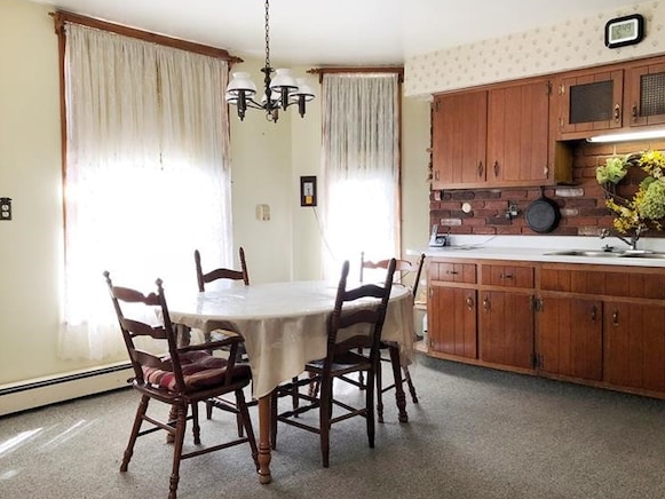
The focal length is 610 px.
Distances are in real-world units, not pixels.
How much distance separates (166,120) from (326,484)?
2.79m

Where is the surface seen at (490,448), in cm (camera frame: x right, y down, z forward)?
(80, 101, 310)

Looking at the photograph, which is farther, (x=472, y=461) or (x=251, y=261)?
(x=251, y=261)

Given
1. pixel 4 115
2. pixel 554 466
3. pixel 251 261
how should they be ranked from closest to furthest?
pixel 554 466 → pixel 4 115 → pixel 251 261

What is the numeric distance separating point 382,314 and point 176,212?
2047 mm

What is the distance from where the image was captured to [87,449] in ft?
10.2

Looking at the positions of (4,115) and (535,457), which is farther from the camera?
(4,115)

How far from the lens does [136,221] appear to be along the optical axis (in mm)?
4187

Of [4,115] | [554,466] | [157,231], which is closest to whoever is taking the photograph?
[554,466]

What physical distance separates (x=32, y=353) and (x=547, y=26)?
3975 millimetres

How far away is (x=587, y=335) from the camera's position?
3.84 meters

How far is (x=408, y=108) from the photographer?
17.1 ft

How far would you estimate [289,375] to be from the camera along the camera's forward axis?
2715 mm

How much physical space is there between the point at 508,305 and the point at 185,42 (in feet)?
9.76

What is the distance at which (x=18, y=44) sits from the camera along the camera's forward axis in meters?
3.65

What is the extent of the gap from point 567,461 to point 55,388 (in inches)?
118

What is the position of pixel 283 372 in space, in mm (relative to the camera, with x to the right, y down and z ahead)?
(-219, 548, 2714)

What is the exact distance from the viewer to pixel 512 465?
2.88 m

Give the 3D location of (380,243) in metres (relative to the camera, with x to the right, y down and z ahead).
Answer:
(0.41, -0.05, 5.24)

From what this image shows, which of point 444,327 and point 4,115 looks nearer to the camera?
point 4,115

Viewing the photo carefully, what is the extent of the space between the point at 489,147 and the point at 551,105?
0.53 metres

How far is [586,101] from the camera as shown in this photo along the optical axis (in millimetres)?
4076

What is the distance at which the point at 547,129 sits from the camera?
167 inches
